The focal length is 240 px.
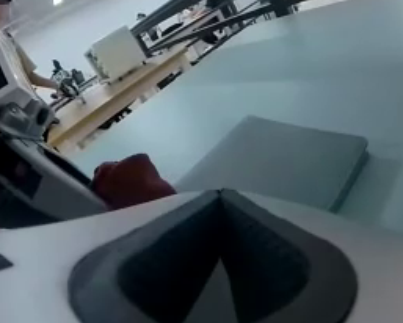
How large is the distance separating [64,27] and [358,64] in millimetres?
6804

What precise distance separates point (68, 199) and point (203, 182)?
12.1 centimetres

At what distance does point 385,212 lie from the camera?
137mm

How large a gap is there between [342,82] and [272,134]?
0.119 metres

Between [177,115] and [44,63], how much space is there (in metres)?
6.502

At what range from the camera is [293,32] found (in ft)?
1.552

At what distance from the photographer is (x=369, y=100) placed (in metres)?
0.207

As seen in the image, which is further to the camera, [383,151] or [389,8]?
[389,8]

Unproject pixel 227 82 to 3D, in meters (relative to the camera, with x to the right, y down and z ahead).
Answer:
(0.052, -0.153, 0.446)

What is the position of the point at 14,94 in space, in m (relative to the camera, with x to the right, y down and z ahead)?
(-0.154, -0.043, 0.165)

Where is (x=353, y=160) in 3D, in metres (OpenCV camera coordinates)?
(0.114, 0.006, 0.166)

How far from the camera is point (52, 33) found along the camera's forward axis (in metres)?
4.915

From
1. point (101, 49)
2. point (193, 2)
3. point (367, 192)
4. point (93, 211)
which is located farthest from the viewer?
point (101, 49)

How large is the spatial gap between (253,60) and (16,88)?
438mm

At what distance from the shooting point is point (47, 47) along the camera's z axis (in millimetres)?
5000

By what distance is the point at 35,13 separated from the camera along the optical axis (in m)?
4.473

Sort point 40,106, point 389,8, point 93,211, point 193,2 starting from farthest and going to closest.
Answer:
point 193,2 → point 389,8 → point 40,106 → point 93,211

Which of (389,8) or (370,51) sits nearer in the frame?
(370,51)

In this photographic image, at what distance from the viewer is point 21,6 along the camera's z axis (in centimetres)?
404.4

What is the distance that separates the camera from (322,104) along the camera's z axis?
0.249 meters

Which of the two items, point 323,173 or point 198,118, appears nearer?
point 323,173

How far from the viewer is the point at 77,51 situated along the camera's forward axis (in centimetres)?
534.5

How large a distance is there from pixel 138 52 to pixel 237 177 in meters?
1.410
